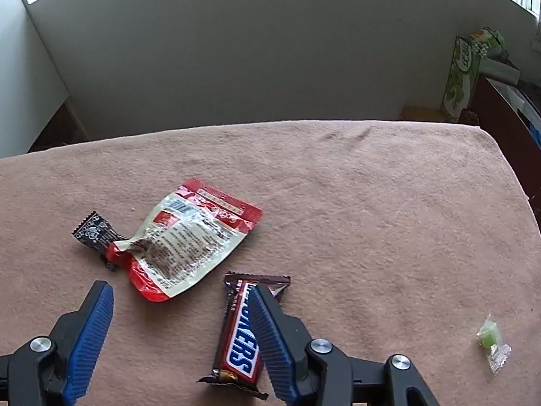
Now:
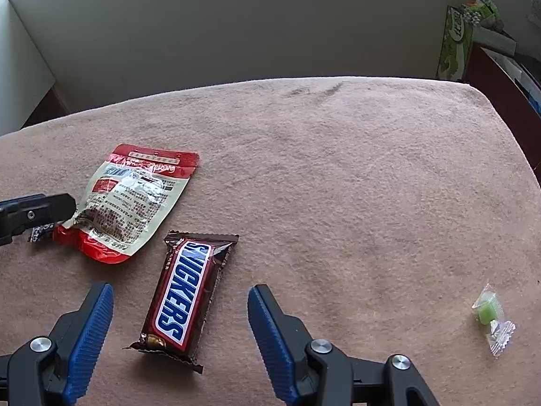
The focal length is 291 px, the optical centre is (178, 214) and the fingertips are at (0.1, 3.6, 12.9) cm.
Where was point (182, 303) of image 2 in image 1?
[249, 340]
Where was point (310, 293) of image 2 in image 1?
[350, 327]
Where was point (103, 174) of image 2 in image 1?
[167, 206]
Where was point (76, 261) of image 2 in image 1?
[129, 294]
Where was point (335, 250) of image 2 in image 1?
[370, 290]
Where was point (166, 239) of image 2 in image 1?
[225, 280]
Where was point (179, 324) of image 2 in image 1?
[248, 359]
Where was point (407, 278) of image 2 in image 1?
[426, 312]
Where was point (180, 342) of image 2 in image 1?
[250, 375]
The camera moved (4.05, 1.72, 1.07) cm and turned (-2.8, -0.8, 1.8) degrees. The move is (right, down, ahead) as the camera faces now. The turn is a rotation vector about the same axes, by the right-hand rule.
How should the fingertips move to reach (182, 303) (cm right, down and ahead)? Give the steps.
Match in image 1: (249, 340)
Lens distortion: too large to triangulate
Depth by eye ≈ 13.4 cm
Right of the camera = (x − centre x) × depth / focal length = (182 − 178) × 13.4 / 291 = 0.2 cm
Down from the camera = (y − centre y) × depth / focal length = (303 − 214) × 13.4 / 291 = 4.1 cm
Offset = (right, down, depth) − fingertips = (0.2, 4.1, 13.4) − (0.1, 3.6, 12.9) = (0.1, 0.5, 0.5) cm
Would closing now pinch that exact spot? yes
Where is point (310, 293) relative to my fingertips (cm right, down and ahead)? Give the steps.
Match in image 1: (350, 327)
Lens distortion: too large to triangulate
Depth by eye ≈ 13.4 cm
Right of the camera ≈ 6.8 cm
Down from the camera ≈ 4.1 cm
Offset = (right, down, depth) − fingertips = (6.8, 4.1, 13.4) − (0.1, 3.6, 12.9) = (6.7, 0.5, 0.5) cm
Would closing now pinch that exact spot? no
